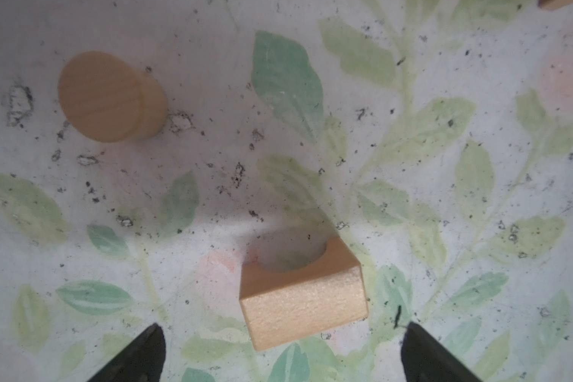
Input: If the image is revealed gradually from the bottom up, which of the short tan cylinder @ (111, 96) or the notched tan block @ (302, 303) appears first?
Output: the notched tan block
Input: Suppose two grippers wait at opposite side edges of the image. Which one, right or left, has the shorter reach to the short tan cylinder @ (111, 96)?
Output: left
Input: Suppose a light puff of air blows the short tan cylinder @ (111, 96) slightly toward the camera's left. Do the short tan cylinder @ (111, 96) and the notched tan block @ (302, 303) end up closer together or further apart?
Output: further apart
